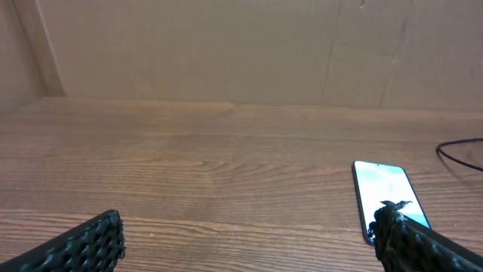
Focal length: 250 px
Are the gripper fingertips closer than 70 cm to the phone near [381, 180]? -> Yes.
